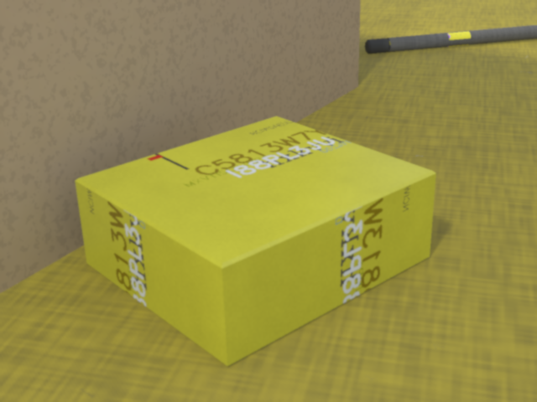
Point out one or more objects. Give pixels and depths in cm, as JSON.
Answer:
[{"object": "box", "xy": [255, 230], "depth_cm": 19.8}]

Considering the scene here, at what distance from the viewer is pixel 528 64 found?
0.44m

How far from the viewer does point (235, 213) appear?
0.21 meters

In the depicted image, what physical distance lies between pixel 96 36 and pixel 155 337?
3.85 inches

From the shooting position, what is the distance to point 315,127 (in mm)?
355

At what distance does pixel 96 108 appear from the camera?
248 mm

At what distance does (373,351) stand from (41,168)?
11.3 cm

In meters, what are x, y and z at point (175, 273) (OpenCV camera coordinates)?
(-0.024, 0.019, 0.201)

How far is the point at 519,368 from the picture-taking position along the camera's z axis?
193 mm

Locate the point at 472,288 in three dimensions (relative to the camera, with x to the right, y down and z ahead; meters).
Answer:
(0.060, 0.026, 0.227)

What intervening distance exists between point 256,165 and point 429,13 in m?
0.38

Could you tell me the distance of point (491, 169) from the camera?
0.31m

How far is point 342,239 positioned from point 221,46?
0.12 m

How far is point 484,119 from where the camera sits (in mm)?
360

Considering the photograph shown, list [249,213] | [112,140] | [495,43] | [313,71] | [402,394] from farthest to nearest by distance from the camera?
[495,43], [313,71], [112,140], [249,213], [402,394]

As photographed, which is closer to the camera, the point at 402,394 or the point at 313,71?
the point at 402,394

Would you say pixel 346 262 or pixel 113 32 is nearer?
pixel 346 262

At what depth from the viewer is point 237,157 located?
24.4 centimetres
